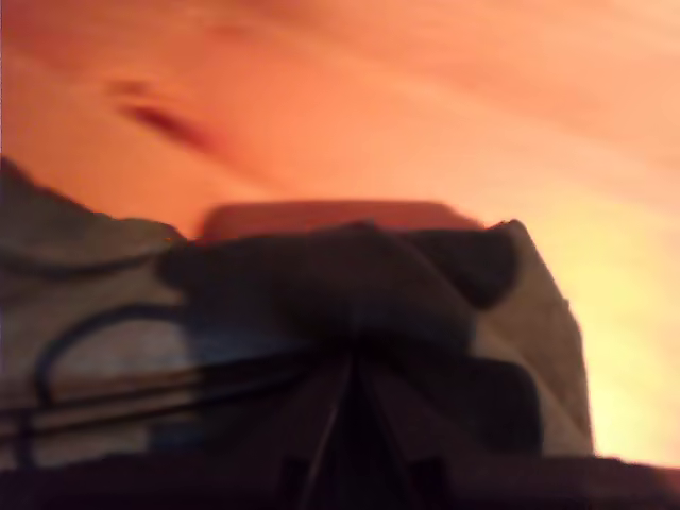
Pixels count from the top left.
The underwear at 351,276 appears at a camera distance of 13.1 centimetres.
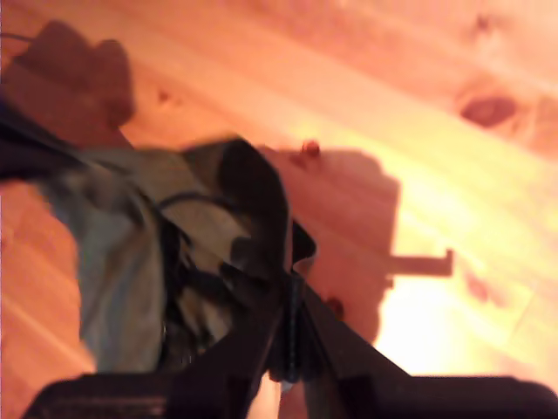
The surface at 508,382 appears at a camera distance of 5.6 centimetres.
